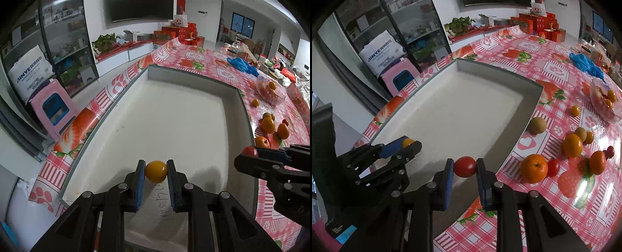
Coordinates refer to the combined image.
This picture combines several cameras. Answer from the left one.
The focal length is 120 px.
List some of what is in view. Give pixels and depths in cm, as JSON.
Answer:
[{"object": "white tray", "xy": [174, 116], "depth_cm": 19.6}, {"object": "yellow tomato", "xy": [156, 171], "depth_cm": 10.9}]

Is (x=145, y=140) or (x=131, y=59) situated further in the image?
(x=131, y=59)

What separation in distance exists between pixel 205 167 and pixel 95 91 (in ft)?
4.51

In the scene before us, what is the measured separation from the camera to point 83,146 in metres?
0.12

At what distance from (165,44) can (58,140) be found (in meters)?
0.46

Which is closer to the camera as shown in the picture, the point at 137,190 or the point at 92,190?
the point at 137,190

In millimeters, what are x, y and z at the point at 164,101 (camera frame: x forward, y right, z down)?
(218, 16, -59)

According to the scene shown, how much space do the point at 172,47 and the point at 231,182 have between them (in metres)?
0.53

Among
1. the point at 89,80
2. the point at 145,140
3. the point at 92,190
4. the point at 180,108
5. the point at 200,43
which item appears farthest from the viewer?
the point at 200,43

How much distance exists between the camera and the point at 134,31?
1.40m

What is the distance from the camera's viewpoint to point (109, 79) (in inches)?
51.40

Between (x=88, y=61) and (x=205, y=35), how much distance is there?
4313 millimetres

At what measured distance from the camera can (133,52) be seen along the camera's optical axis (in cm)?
148.5

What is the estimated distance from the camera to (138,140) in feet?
0.55

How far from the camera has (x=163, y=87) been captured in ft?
0.81

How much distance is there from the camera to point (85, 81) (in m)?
1.14

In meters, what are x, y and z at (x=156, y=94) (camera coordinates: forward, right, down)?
(0.230, 0.002, -0.075)

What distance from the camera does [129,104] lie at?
0.21 m
